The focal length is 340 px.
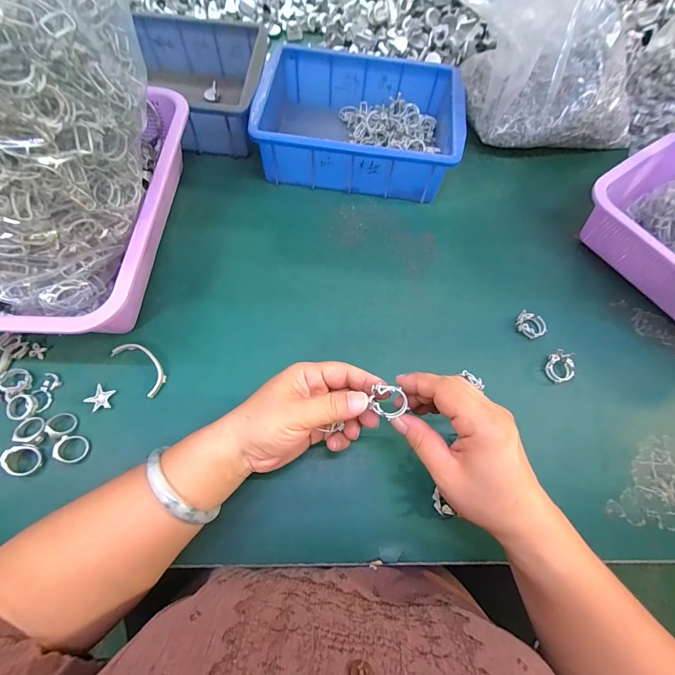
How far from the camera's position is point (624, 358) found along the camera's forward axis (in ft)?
1.214

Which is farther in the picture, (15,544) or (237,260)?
(237,260)

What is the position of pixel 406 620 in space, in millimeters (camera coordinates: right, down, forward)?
(42, 173, 209)

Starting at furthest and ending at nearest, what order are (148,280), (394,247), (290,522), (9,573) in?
1. (394,247)
2. (148,280)
3. (290,522)
4. (9,573)

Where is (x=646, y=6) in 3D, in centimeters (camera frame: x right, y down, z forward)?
(45.4, -48.7, 50.4)

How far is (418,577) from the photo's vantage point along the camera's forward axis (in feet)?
0.985

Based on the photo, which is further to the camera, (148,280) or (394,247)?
(394,247)

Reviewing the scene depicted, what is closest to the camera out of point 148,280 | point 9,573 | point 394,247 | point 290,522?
point 9,573

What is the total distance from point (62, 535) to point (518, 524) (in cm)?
28.8

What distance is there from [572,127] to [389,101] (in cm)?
23.8

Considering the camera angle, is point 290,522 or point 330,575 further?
point 290,522

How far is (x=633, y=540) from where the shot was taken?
0.992 feet

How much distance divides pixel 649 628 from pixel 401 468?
18.2 centimetres

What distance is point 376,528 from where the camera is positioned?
0.295 meters

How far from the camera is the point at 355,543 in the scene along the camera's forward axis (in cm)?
28.9

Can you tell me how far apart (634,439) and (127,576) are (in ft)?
1.473

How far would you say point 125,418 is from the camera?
1.047ft

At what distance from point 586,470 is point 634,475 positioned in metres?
0.043

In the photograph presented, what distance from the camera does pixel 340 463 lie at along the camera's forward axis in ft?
1.026

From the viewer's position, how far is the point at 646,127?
0.475 m

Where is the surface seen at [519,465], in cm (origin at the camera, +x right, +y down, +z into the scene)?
(11.2, 7.8, 21.0)

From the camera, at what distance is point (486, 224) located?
1.414 feet

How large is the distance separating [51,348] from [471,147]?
57.2cm
